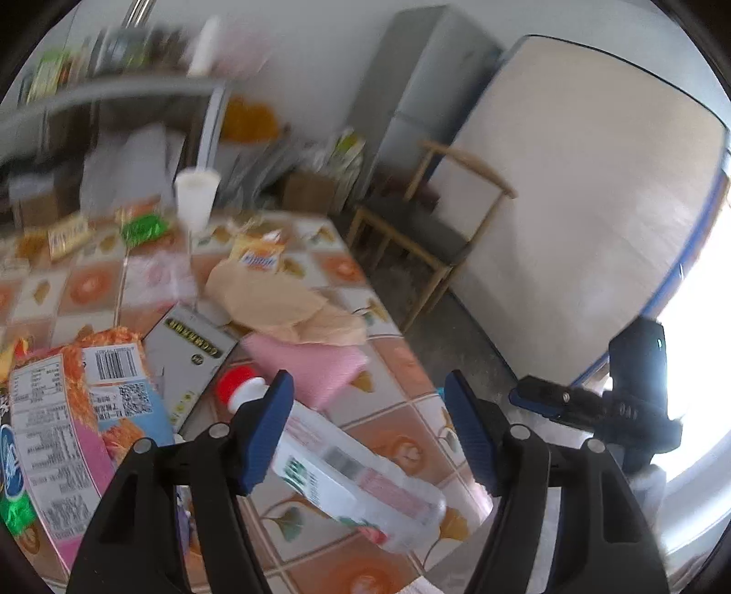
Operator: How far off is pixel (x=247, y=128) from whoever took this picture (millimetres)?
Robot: 1253 mm
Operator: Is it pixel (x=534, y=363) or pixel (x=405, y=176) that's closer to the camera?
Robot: pixel (x=534, y=363)
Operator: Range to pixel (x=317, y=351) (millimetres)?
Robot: 263 mm
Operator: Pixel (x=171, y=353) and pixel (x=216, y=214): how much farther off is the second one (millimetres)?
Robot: 231 mm
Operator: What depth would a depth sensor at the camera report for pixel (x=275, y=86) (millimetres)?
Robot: 1388 mm
